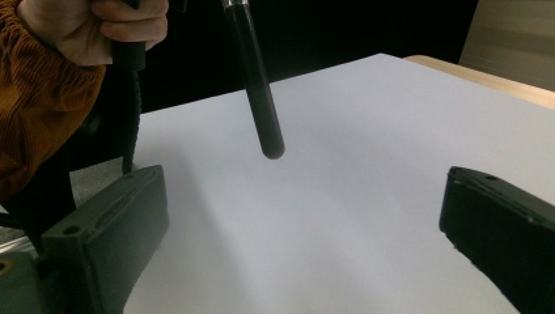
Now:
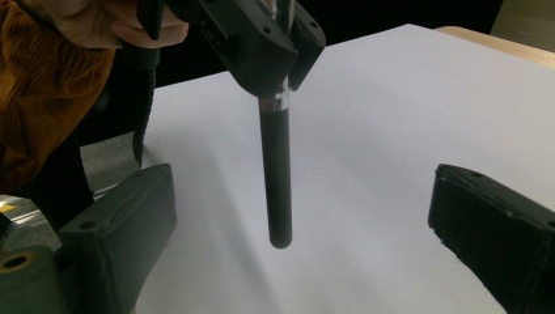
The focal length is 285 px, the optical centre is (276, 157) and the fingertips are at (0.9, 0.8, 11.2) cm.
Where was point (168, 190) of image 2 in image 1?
[159, 192]
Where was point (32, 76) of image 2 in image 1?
[34, 91]
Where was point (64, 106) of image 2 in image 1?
[59, 119]
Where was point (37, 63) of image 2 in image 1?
[40, 79]
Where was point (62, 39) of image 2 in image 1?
[62, 60]
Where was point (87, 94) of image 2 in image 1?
[79, 109]
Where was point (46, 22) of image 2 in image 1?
[50, 45]
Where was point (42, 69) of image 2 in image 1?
[44, 85]
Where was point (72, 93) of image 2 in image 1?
[67, 107]
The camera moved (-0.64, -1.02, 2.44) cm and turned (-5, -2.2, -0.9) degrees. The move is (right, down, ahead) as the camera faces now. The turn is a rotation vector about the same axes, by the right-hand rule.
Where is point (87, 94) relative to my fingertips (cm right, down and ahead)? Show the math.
Match in image 1: (79, 109)
Lens distortion: small, but the parallax is too slight for a reliable depth
Depth by eye: about 23.2 cm
Right of the camera: about -15.6 cm
Down from the camera: about -5.1 cm
From the fingertips = (right, down, depth) - fingertips = (-15.6, -5.1, 23.2) - (0.9, 0.8, 11.2) = (-16.5, -5.9, 12.0) cm
If I closed now, would that point be between the fingertips? no
